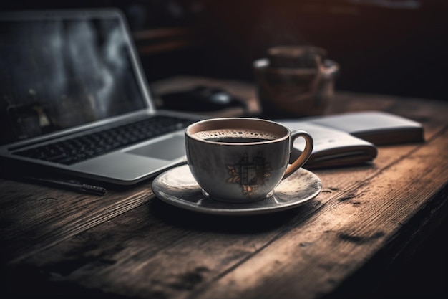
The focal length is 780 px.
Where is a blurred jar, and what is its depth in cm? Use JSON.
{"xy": [295, 81], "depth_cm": 107.5}
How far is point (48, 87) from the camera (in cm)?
93.7
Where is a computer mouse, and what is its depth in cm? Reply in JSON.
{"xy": [200, 100], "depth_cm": 115.0}
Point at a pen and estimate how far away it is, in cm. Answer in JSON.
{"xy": [71, 185], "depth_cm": 77.8}
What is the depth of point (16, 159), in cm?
82.3
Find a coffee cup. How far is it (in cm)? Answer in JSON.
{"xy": [242, 156], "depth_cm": 69.0}
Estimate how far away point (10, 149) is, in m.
0.86
